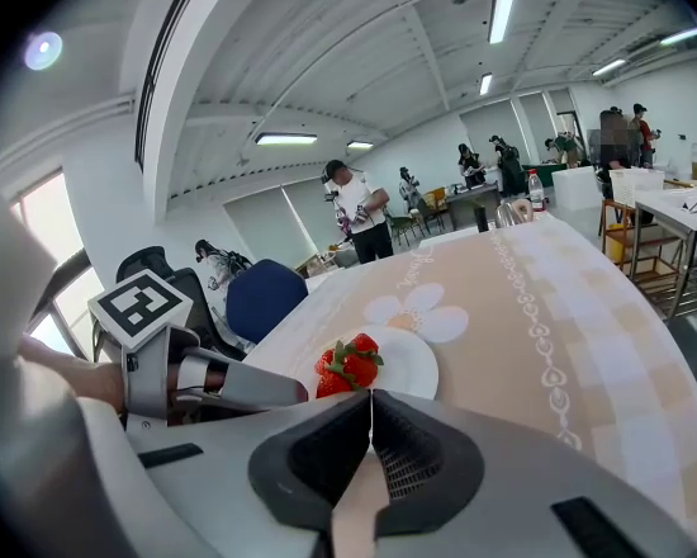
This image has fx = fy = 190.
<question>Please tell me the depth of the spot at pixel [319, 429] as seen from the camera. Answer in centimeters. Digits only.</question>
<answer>6.2</answer>
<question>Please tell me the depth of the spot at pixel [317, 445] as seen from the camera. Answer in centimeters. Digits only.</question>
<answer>5.8</answer>
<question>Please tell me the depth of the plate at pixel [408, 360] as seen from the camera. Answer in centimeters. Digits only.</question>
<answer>17.3</answer>
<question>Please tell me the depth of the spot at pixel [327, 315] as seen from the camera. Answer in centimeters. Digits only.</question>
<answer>37.3</answer>
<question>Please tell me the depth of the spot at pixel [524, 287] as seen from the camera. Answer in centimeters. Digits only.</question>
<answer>16.7</answer>
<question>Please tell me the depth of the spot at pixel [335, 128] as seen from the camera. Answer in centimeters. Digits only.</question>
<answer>328.4</answer>
